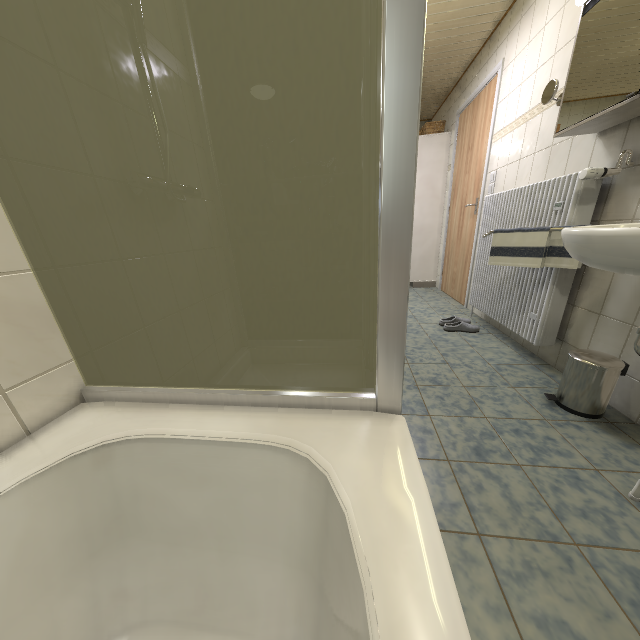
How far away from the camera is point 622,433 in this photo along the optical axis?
39.09 inches

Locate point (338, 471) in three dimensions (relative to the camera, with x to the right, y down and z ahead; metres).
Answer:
(0.029, 0.239, 0.379)

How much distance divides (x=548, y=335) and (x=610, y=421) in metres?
0.494

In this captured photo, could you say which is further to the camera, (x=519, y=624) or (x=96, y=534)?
(x=519, y=624)

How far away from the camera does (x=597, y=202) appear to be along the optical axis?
118.2cm

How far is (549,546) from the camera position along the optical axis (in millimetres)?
668

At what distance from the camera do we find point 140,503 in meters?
0.494

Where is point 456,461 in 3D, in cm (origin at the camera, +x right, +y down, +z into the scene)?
(52.6, 54.6, 92.5)

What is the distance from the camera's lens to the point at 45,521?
0.426m

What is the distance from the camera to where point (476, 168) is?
7.645ft

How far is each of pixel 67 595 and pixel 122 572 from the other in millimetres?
78

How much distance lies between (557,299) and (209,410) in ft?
5.800

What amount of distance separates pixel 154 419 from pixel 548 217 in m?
1.960

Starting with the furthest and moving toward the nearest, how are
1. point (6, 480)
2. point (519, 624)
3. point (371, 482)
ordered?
point (519, 624) > point (6, 480) > point (371, 482)

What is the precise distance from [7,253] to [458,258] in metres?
3.237

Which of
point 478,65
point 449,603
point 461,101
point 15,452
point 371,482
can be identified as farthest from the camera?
point 461,101

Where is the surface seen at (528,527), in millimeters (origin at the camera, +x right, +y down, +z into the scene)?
(619, 616, 712)

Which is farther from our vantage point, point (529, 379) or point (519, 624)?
point (529, 379)

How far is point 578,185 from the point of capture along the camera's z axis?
1.143m

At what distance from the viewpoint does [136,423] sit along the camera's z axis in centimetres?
51.1

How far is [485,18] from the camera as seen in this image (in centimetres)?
187.9

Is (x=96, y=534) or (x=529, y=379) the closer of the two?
(x=96, y=534)

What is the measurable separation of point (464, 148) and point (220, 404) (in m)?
3.371
